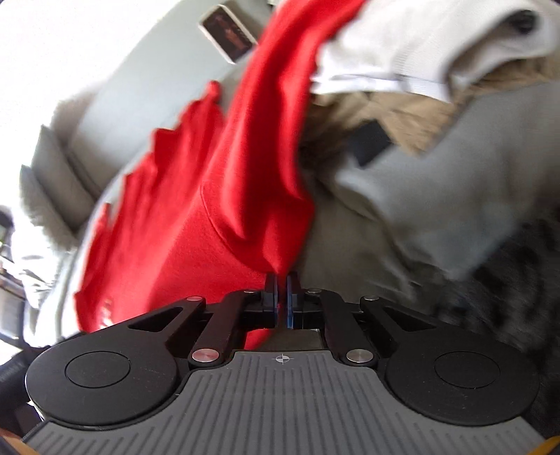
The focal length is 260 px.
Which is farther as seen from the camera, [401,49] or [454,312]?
[454,312]

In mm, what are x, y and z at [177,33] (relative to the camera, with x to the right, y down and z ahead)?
(-282, -488, 501)

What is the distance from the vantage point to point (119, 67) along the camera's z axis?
562 millimetres

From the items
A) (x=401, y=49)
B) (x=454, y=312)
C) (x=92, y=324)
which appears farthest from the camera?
(x=92, y=324)

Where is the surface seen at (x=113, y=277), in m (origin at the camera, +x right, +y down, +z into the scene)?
(-0.258, 0.083, 0.324)

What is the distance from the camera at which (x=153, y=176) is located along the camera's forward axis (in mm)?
426

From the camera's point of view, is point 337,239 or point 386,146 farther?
point 337,239

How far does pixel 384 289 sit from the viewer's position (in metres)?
0.143

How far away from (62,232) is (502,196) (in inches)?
45.28

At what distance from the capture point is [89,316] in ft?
1.006

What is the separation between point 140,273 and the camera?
26.9 centimetres

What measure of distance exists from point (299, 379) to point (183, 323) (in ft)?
0.133

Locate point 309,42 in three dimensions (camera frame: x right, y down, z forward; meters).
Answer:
(0.014, -0.108, 0.130)

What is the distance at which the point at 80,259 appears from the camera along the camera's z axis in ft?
2.002

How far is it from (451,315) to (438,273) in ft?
0.083

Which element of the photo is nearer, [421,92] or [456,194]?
[421,92]

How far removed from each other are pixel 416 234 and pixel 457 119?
71 millimetres

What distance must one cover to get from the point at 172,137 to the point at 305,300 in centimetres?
48.6

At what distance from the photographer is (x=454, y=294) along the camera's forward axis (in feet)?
0.380

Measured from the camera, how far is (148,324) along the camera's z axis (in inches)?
2.81

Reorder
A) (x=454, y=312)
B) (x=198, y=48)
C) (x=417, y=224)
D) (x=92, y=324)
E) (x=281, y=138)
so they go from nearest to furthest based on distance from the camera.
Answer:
1. (x=454, y=312)
2. (x=417, y=224)
3. (x=281, y=138)
4. (x=92, y=324)
5. (x=198, y=48)

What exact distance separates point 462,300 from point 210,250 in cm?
16.4

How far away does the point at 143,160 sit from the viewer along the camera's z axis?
0.563 m
